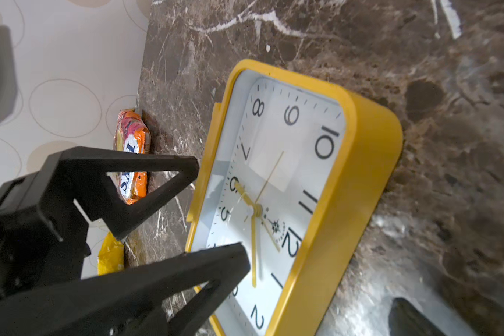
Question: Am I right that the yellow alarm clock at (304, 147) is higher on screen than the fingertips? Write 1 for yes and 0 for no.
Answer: 1

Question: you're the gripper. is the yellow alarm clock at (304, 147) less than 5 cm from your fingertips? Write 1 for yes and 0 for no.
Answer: 0

